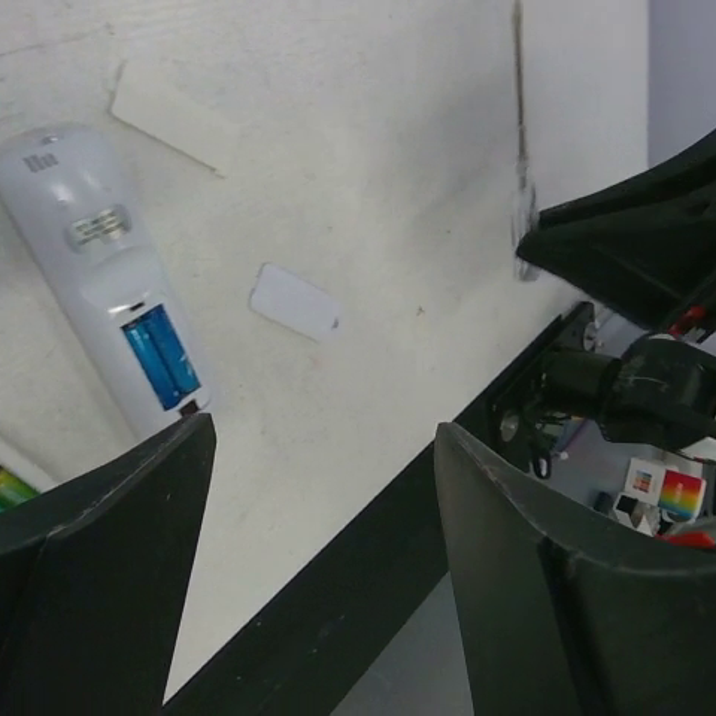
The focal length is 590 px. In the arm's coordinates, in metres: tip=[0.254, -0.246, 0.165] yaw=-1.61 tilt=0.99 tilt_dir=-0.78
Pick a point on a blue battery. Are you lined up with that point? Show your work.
Blue battery: at (151, 334)
Spot straight below the gripper: (96, 351)
Gap right in the picture ≈ 0.022 m
Gap up in the picture ≈ 0.006 m
Picture right, in the arm's axes = (cos(yaw), sin(yaw)) = (cos(-1.61), sin(-1.61)) = (-0.039, -0.999)
Picture up, in the arm's axes = (-sin(yaw), cos(yaw)) = (0.999, -0.039)
Move = gap right × picture right + gap up × picture up = 0.022 × (-0.039, -0.999) + 0.006 × (0.999, -0.039) = (0.005, -0.022) m
New position = tip + move = (0.254, -0.246) + (0.005, -0.022) = (0.259, -0.268) m
Length of the move = √(0.005² + (-0.022)²) = 0.023 m
Lined up (within 0.02 m)? 0.023 ≥ 0.02, so no
